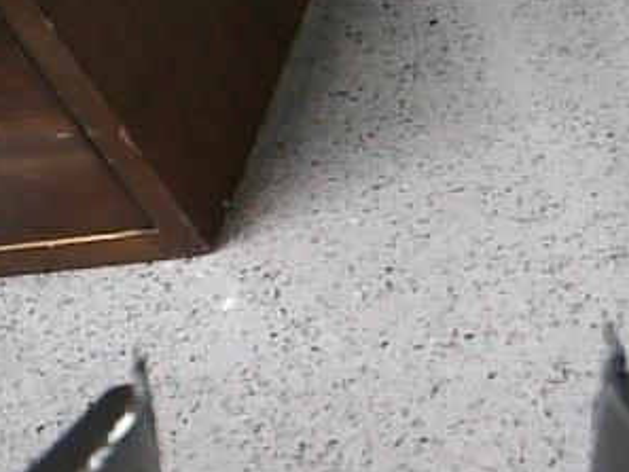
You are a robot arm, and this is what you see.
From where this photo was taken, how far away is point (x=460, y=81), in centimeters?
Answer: 34.5cm.
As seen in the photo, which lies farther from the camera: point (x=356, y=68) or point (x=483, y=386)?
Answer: Point (x=356, y=68).
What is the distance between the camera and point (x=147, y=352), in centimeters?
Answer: 31.8cm.
